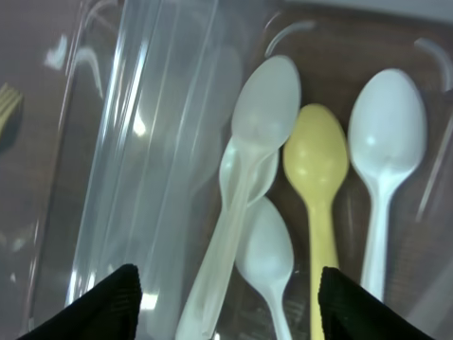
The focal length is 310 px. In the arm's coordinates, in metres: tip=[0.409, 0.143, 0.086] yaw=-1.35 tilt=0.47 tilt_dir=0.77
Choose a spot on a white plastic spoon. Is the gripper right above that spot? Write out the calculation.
White plastic spoon: at (264, 255)
Spot straight below the gripper: (270, 222)
Gap right in the picture ≈ -0.002 m
Gap up in the picture ≈ -0.020 m
Picture right, in the arm's axes = (cos(yaw), sin(yaw)) = (cos(-1.35), sin(-1.35)) = (0.219, -0.976)
Picture up, in the arm's axes = (-sin(yaw), cos(yaw)) = (0.976, 0.219)
Move = gap right * picture right + gap up * picture up = -0.002 * (0.219, -0.976) + (-0.020) * (0.976, 0.219) = (-0.020, -0.002) m
New position = tip + move = (0.409, 0.143) + (-0.020, -0.002) = (0.389, 0.141) m
Length of the move = sqrt((-0.020)^2 + (-0.002)^2) = 0.02010 m
Lined up (within 0.02 m)? 0.02010 >= 0.02, so no
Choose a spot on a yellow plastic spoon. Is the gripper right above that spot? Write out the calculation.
Yellow plastic spoon: at (315, 154)
Spot straight below the gripper: (270, 222)
Gap right in the picture ≈ 0.026 m
Gap up in the picture ≈ 0.041 m
Picture right, in the arm's axes = (cos(yaw), sin(yaw)) = (cos(-1.35), sin(-1.35)) = (0.219, -0.976)
Picture up, in the arm's axes = (-sin(yaw), cos(yaw)) = (0.976, 0.219)
Move = gap right * picture right + gap up * picture up = 0.026 * (0.219, -0.976) + 0.041 * (0.976, 0.219) = (0.046, -0.016) m
New position = tip + move = (0.409, 0.143) + (0.046, -0.016) = (0.455, 0.127) m
Length of the move = sqrt(0.046^2 + (-0.016)^2) = 0.049 m
Lined up (within 0.02 m)? 0.049 >= 0.02, so no
